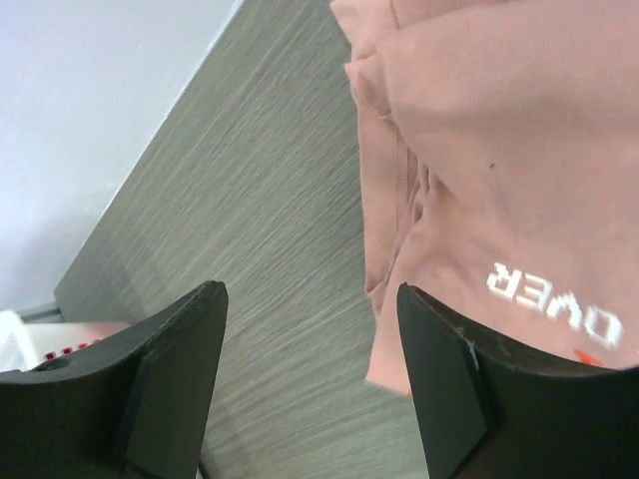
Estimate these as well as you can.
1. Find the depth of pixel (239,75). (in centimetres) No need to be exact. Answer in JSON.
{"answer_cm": 28}
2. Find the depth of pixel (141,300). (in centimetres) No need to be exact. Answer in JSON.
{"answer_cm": 39}
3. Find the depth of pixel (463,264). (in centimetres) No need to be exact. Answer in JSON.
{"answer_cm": 18}
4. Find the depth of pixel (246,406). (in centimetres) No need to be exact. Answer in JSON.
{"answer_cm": 32}
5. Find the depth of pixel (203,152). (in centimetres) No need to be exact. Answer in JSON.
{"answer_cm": 31}
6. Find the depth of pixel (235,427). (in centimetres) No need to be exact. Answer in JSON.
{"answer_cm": 34}
